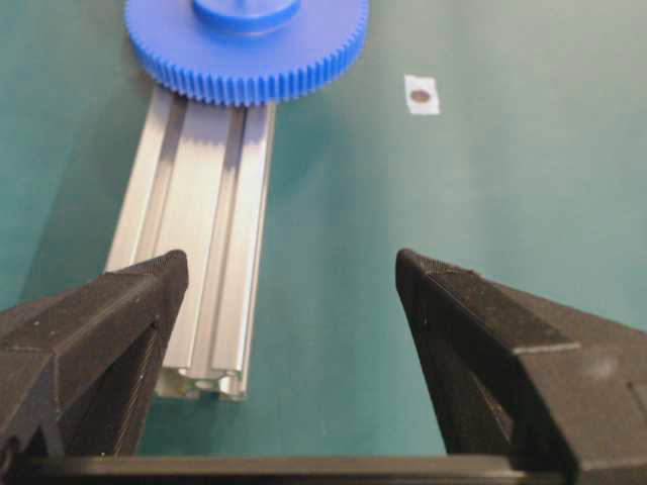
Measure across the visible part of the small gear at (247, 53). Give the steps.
Real span ≈ 10.8 cm
Opposite edges: (136, 53), (359, 53)
Span in the image = 359 − 136 = 223 px
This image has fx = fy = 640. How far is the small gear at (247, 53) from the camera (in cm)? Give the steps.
Distance from the camera = focal length × real span ÷ span in the image = 640 × 10.8 ÷ 223 = 31.0 cm
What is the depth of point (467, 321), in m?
0.112
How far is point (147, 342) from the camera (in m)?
0.142
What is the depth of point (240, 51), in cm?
30.2
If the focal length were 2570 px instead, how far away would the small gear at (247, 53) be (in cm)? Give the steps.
Distance from the camera = focal length × real span ÷ span in the image = 2570 × 10.8 ÷ 223 = 124.5 cm
